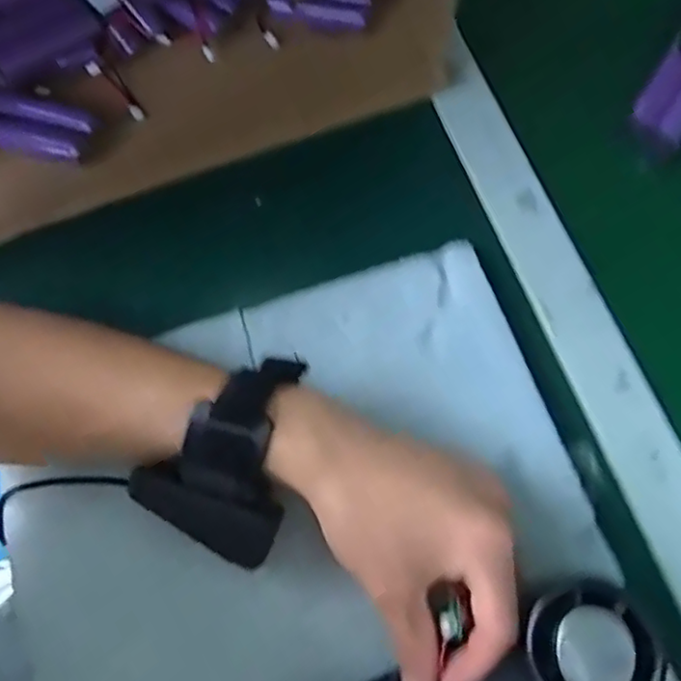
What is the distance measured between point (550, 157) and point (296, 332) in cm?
67.9

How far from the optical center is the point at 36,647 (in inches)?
12.49

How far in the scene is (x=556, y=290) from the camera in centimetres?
37.6

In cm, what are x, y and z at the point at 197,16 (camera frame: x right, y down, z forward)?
(-9.5, -21.6, 41.8)

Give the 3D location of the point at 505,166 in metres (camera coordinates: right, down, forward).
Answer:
(0.107, -0.112, 0.399)

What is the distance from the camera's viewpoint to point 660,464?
1.145ft

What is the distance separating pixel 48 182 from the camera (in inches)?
15.27

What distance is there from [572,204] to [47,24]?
0.758 meters

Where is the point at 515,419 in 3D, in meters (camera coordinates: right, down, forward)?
(0.096, 0.043, 0.344)

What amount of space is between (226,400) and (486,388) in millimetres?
152

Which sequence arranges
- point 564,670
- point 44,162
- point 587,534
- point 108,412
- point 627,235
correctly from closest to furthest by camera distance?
point 564,670 → point 108,412 → point 587,534 → point 44,162 → point 627,235

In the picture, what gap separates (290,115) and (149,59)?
0.106m

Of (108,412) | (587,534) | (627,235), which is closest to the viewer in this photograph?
(108,412)

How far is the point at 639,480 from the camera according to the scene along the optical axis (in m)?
0.355

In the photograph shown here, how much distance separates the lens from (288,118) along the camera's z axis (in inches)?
15.74

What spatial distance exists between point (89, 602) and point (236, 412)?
14.1 cm

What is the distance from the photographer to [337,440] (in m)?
0.274

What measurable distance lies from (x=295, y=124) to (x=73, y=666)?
0.323 meters

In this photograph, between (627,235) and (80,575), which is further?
(627,235)

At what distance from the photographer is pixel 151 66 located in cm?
41.8

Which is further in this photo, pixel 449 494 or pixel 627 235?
pixel 627 235

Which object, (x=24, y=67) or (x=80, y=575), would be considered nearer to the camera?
(x=80, y=575)

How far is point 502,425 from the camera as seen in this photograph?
1.121 ft
